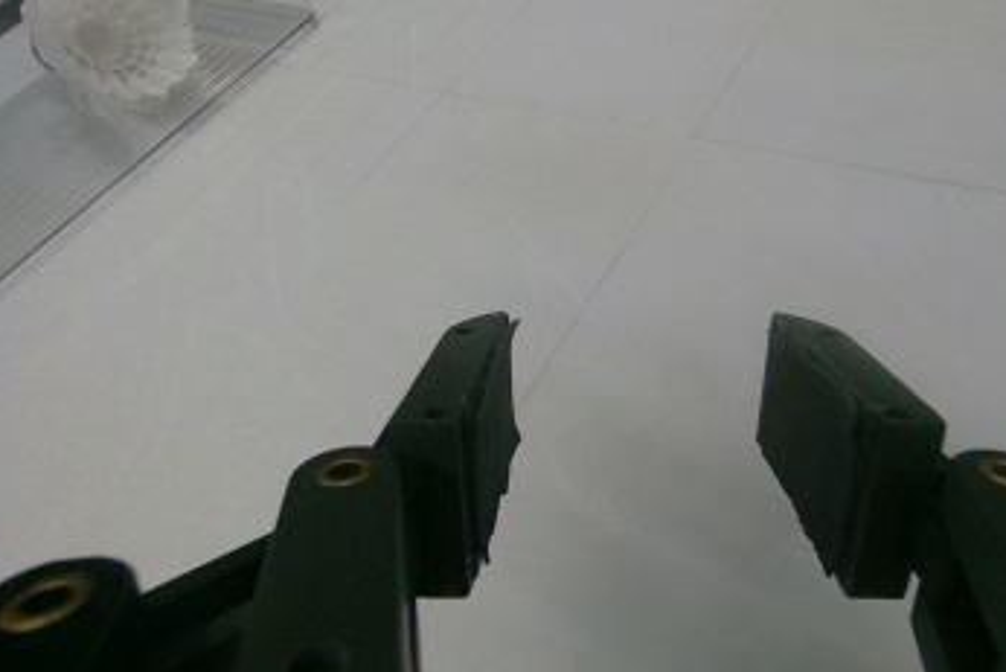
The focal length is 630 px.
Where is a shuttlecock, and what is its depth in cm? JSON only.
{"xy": [111, 45], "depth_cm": 31.1}
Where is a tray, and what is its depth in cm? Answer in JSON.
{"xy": [59, 161], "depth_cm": 31.5}
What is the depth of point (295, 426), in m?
0.194
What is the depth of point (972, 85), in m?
0.215
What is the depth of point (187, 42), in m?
0.302
